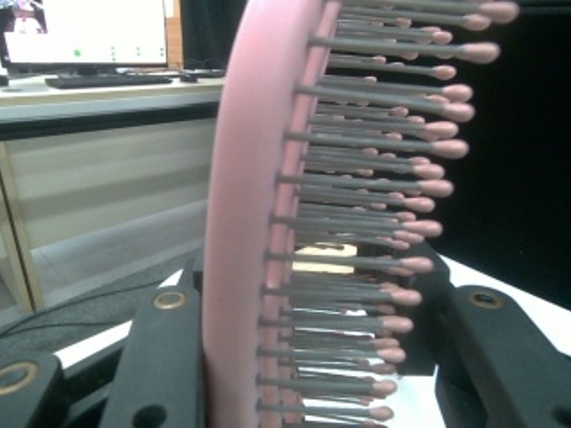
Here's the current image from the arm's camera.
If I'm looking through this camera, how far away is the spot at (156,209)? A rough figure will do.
155 centimetres.
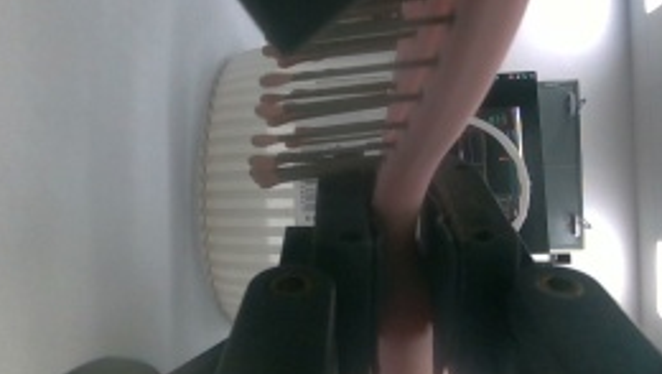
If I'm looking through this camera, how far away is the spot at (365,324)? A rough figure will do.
8 centimetres.
